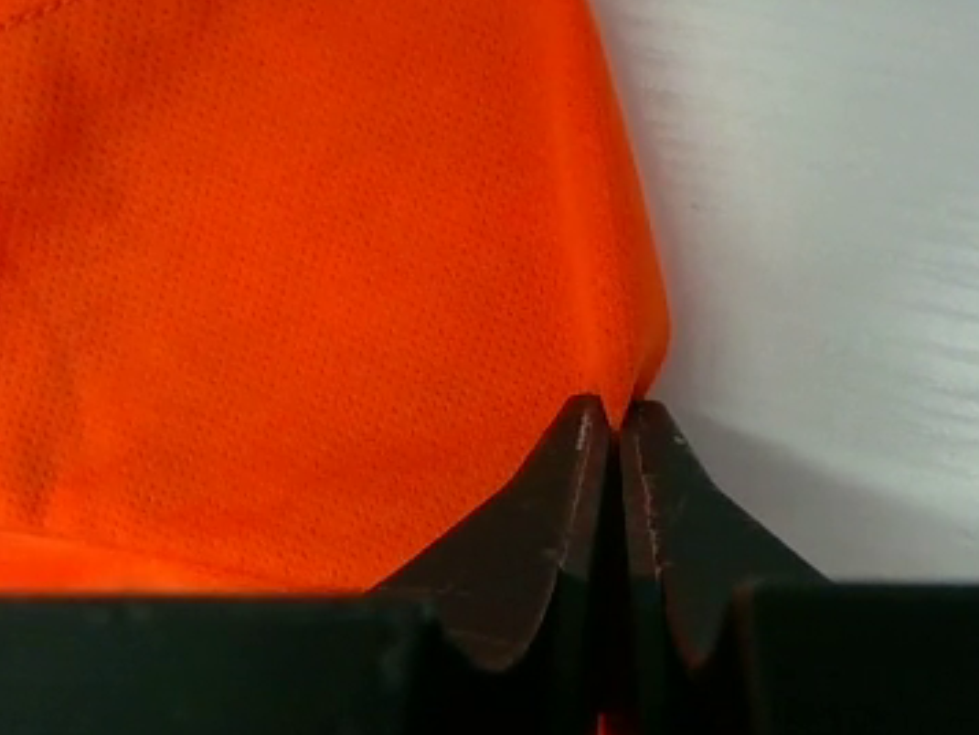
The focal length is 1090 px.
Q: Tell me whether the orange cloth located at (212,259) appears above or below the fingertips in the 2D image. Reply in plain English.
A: The orange cloth located at (212,259) appears above the fingertips in the 2D image.
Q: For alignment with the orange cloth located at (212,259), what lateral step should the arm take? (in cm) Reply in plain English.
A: Measured sideways from the fingers, the position of the orange cloth located at (212,259) is 5.5 centimeters to the left.
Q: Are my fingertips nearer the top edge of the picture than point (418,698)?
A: Yes.
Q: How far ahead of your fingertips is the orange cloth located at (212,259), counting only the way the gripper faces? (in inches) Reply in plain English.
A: Along where the gripper points, the separation between its tips and the orange cloth located at (212,259) is 0.6 inches.
